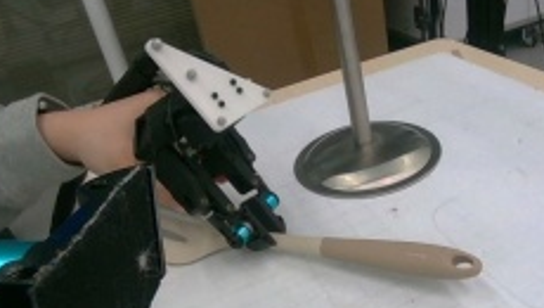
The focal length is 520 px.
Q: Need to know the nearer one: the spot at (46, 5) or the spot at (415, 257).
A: the spot at (415, 257)
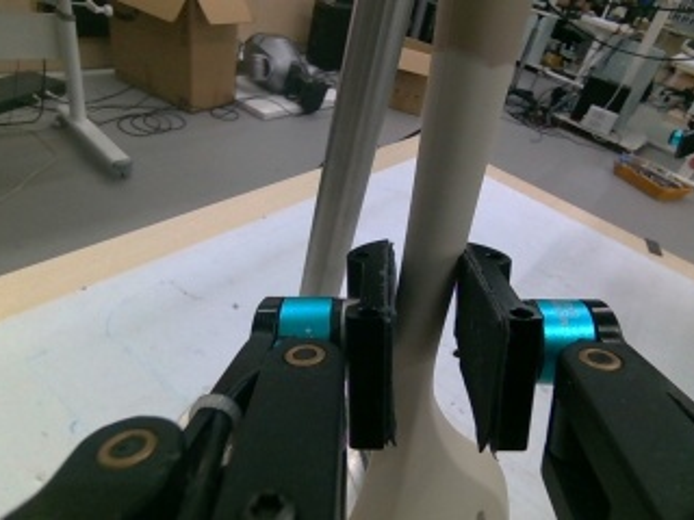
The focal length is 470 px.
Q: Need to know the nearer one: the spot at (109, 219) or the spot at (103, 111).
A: the spot at (109, 219)
